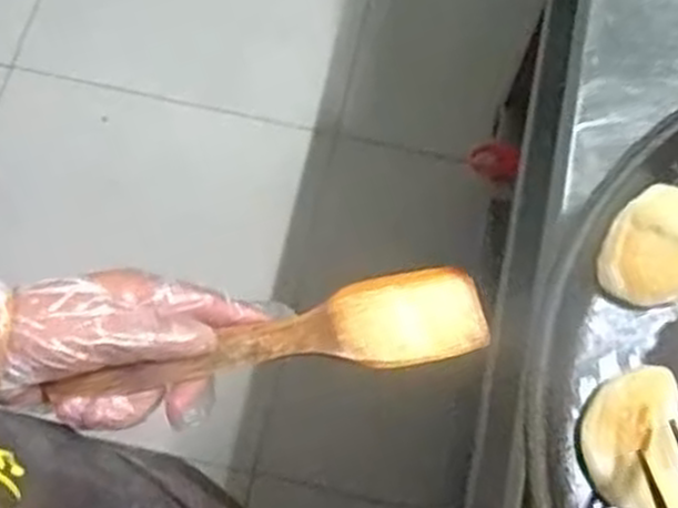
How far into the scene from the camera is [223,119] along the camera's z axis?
1539 millimetres

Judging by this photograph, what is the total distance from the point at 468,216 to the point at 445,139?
15.1 cm

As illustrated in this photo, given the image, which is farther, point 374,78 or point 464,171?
point 374,78

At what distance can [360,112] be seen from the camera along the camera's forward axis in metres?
1.549

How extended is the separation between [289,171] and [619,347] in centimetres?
100.5

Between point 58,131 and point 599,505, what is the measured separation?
4.067ft

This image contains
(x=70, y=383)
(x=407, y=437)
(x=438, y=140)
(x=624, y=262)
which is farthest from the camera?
(x=438, y=140)

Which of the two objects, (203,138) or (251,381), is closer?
(251,381)

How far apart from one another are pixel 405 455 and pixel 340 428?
0.107m

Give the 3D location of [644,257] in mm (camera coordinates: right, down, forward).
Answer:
(198, 3, 574)

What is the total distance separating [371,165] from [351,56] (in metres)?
0.252

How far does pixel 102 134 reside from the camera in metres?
1.534

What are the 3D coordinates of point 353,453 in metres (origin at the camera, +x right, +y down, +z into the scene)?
(0.022, 0.300, 1.328)

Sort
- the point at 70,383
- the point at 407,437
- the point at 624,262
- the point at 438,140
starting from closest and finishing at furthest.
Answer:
the point at 70,383
the point at 624,262
the point at 407,437
the point at 438,140

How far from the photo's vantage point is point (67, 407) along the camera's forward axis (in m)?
0.428

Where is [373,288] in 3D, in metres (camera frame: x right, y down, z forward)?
(0.019, 0.020, 0.500)

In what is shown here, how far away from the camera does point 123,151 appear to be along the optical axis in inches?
60.38

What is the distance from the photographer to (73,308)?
41.5 centimetres

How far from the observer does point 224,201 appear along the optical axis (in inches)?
59.92

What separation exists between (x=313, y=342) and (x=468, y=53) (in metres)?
1.122

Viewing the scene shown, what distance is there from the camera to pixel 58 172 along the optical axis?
59.98 inches

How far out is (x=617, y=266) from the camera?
0.572 meters
